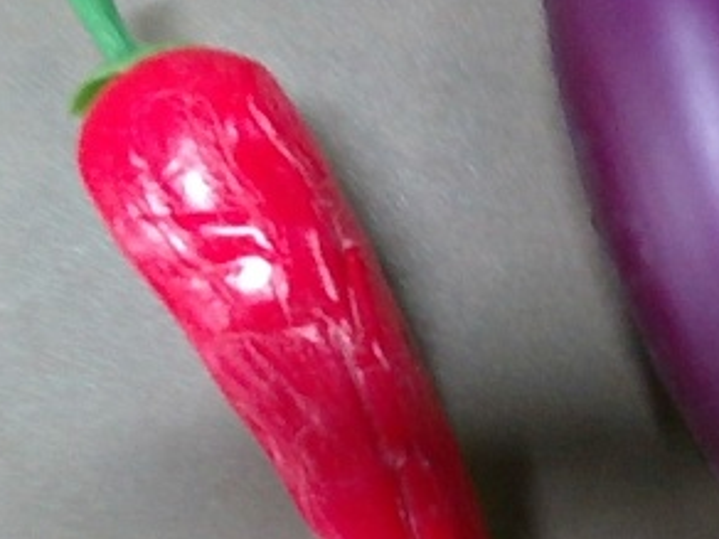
Camera distance of the chili located at x=304, y=340? -> 111 millimetres
Guess how far the surface at x=25, y=180 is from the lens. -> 165 millimetres
what depth is the surface at x=481, y=38 at -> 161 millimetres
